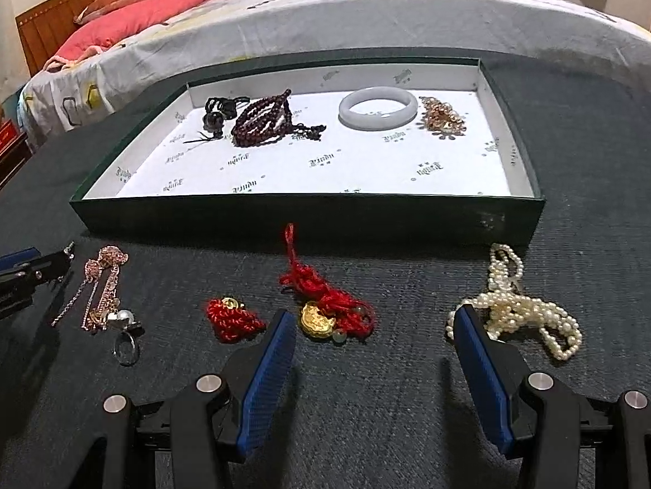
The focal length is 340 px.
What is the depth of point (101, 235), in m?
0.20
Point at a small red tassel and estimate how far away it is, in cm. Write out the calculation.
Position in the image: (353, 315)
Opposite edges: (287, 254), (366, 337)
Size in pixels = √((366 − 287)² + (337 − 254)²) = 115 px
True size ≈ 5.2 cm
Distance from the camera = focal length × true size / size in pixels = 340 × 5.2 / 115 = 15.4 cm
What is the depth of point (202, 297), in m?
0.16
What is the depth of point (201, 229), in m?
0.19
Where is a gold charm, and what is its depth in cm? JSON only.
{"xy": [319, 325], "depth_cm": 14.5}
